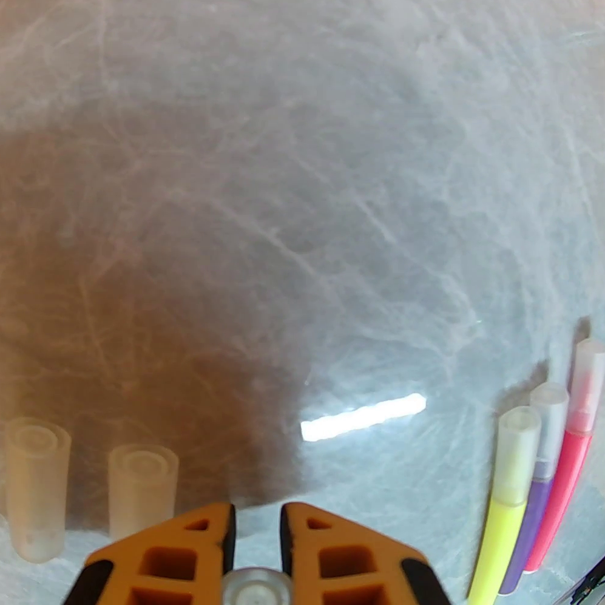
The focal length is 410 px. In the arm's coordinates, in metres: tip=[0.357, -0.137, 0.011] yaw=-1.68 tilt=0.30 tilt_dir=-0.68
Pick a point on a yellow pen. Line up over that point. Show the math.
Yellow pen: pixel (519, 425)
Spot straight below the gripper: (225, 498)
Offset right in the image ≈ 0.095 m
Offset up in the image ≈ 0.006 m
Image right, in the arm's axes = (cos(yaw), sin(yaw)) = (cos(-1.68), sin(-1.68)) = (-0.109, -0.994)
Image up, in the arm's axes = (-sin(yaw), cos(yaw)) = (0.994, -0.109)
Move = offset right × image right + offset up × image up = 0.095 × (-0.109, -0.994) + 0.006 × (0.994, -0.109) = (-0.004, -0.095) m
Target = tip + move = (0.357, -0.137) + (-0.004, -0.095) = (0.353, -0.232) m
Distance to move = √((-0.004)² + (-0.095)²) = 0.095 m
Lined up already (within 0.02 m)? 0.095 ≥ 0.02, so no
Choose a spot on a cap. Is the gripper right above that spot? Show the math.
Cap: pixel (142, 472)
Spot straight below the gripper: (225, 498)
Offset right in the image ≈ -0.018 m
Offset up in the image ≈ 0.012 m
Image right, in the arm's axes = (cos(yaw), sin(yaw)) = (cos(-1.68), sin(-1.68)) = (-0.109, -0.994)
Image up, in the arm's axes = (-sin(yaw), cos(yaw)) = (0.994, -0.109)
Move = offset right × image right + offset up × image up = -0.018 × (-0.109, -0.994) + 0.012 × (0.994, -0.109) = (0.014, 0.017) m
Target = tip + move = (0.357, -0.137) + (0.014, 0.017) = (0.371, -0.120) m
Distance to move = √(0.014² + 0.017²) = 0.022 m
Lined up (within 0.02 m)? 0.022 ≥ 0.02, so no
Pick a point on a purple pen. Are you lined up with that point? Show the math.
Purple pen: pixel (549, 398)
Spot straight below the gripper: (225, 498)
Offset right in the image ≈ 0.108 m
Offset up in the image ≈ 0.014 m
Image right, in the arm's axes = (cos(yaw), sin(yaw)) = (cos(-1.68), sin(-1.68)) = (-0.109, -0.994)
Image up, in the arm's axes = (-sin(yaw), cos(yaw)) = (0.994, -0.109)
Move = offset right × image right + offset up × image up = 0.108 × (-0.109, -0.994) + 0.014 × (0.994, -0.109) = (0.002, -0.109) m
Target = tip + move = (0.357, -0.137) + (0.002, -0.109) = (0.359, -0.246) m
Distance to move = √(0.002² + (-0.109)²) = 0.109 m
Lined up (within 0.02 m)? 0.109 ≥ 0.02, so no
